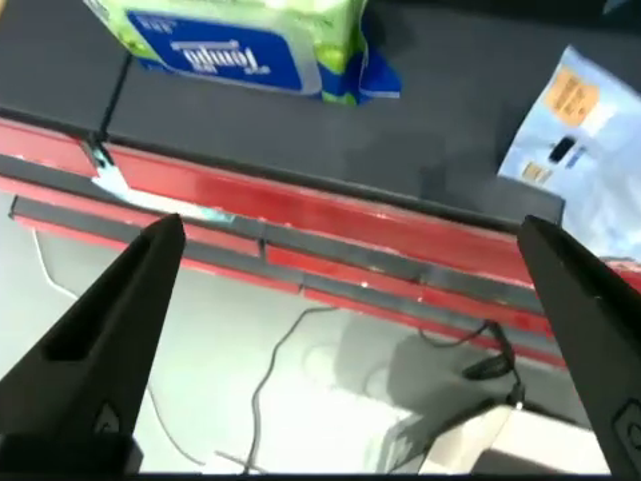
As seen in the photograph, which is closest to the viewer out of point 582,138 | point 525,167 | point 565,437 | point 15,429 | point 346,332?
point 15,429

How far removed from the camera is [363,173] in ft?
0.897

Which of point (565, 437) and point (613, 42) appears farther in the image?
point (565, 437)

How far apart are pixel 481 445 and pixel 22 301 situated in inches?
47.86

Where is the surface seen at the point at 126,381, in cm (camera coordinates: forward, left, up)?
(9.0, 4.0, -2.9)

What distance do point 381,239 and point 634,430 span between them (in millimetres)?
216

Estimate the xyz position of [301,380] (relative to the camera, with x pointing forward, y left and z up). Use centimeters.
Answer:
(114.6, 5.1, -36.8)

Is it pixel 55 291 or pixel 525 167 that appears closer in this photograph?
pixel 525 167

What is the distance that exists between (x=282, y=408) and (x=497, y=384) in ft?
1.806

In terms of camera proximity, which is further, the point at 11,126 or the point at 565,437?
the point at 565,437

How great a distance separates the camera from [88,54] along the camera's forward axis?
1.040 feet

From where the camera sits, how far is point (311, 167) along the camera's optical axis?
27.9 cm

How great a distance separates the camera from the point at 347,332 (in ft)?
3.712

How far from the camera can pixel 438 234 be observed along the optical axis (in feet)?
0.882

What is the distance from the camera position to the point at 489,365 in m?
1.075

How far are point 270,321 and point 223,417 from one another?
295 millimetres

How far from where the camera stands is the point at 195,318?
3.935 feet

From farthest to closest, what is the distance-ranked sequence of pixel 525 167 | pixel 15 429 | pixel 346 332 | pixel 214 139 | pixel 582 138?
pixel 346 332 → pixel 214 139 → pixel 525 167 → pixel 582 138 → pixel 15 429

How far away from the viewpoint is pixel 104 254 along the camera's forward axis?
118.8cm

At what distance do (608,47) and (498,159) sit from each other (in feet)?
0.326

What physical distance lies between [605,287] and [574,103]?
0.124m

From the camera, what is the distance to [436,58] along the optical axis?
284 millimetres

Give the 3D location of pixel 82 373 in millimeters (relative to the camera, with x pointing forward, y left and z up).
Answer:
(75, 41, -23)
